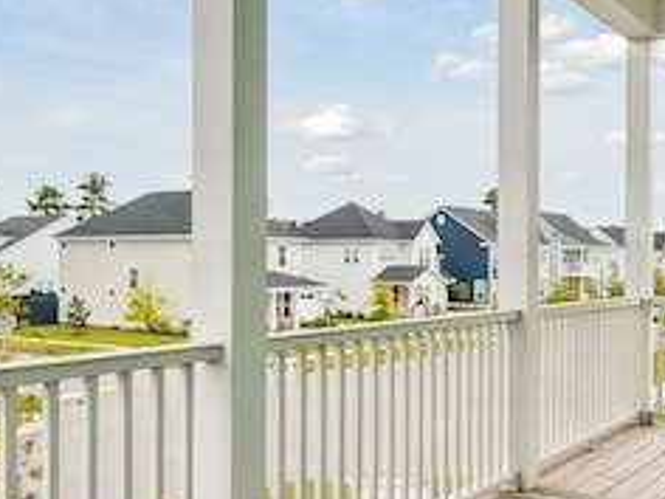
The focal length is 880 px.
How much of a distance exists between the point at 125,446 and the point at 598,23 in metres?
4.31

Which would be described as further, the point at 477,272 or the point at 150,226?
the point at 477,272

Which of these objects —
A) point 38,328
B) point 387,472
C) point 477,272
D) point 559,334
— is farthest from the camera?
point 559,334

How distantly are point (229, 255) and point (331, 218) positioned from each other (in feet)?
1.91

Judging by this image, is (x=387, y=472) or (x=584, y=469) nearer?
(x=387, y=472)

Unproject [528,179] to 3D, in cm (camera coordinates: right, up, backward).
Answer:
(89, 32, -407)

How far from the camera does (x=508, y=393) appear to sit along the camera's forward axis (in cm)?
408

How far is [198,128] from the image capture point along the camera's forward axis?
2.38m

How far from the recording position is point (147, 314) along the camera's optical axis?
229 centimetres

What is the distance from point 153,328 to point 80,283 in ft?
1.09

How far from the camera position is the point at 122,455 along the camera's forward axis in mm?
2203

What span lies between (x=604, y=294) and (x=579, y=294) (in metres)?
0.48

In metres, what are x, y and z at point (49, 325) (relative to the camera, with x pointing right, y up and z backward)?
(-0.65, -0.18, -1.97)

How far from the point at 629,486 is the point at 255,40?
9.74 ft

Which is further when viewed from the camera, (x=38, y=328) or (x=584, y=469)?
(x=584, y=469)

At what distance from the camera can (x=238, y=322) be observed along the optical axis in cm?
238

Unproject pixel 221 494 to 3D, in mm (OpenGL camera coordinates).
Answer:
(-306, -671, -2365)

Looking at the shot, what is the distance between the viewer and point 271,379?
2.62m

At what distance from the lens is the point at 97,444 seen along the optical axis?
2.09 metres

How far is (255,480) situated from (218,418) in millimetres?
228

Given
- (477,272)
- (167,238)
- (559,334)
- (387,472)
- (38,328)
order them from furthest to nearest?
(559,334), (477,272), (387,472), (167,238), (38,328)

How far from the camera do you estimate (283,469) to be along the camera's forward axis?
2.69 m

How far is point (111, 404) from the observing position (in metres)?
2.28
